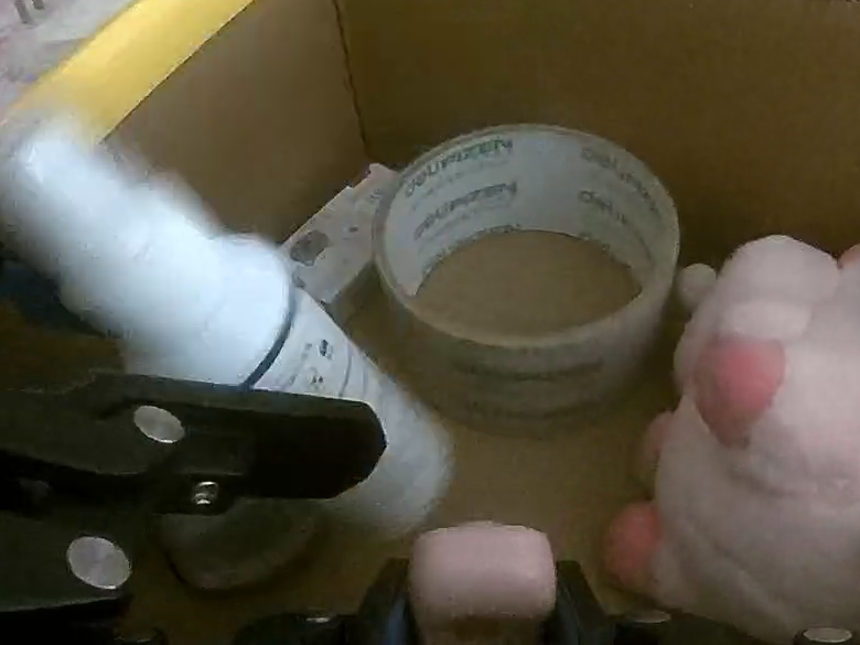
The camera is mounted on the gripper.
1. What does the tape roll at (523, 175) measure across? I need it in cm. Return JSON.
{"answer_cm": 8.0}
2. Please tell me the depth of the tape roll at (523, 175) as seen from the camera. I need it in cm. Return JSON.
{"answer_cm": 25.3}
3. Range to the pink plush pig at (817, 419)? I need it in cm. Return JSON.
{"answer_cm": 14.5}
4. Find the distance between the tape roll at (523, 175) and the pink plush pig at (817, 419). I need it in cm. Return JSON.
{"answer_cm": 13.8}
